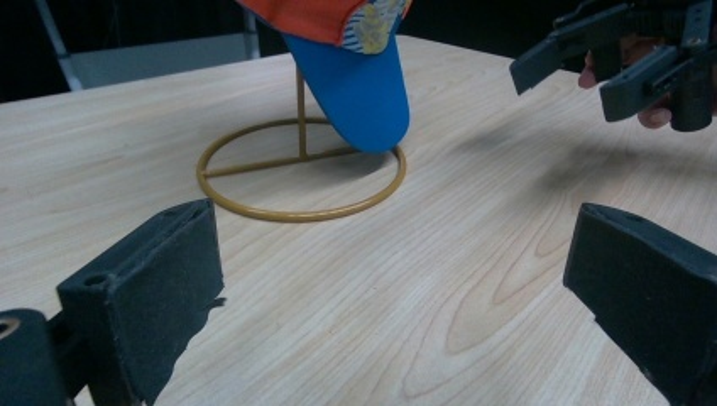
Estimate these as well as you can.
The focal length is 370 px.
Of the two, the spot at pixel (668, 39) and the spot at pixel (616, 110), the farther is the spot at pixel (668, 39).
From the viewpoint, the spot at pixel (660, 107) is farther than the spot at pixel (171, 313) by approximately 188 mm.
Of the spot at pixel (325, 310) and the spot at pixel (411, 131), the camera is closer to the spot at pixel (325, 310).
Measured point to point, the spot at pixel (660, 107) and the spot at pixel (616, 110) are 103 mm apart.
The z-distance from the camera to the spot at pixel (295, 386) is 143 mm.
